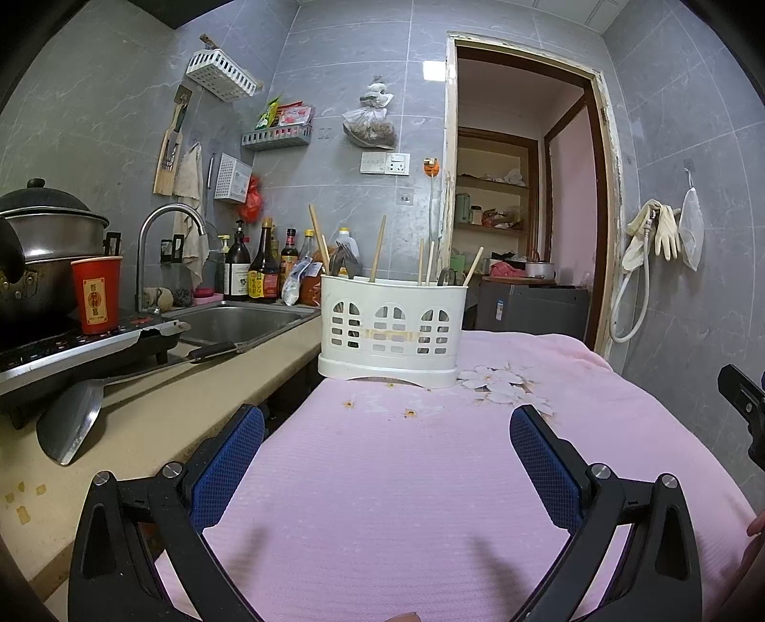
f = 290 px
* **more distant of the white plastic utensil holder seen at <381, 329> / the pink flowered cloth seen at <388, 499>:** the white plastic utensil holder
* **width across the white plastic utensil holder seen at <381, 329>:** 12 centimetres
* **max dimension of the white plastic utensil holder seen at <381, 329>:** 17 centimetres
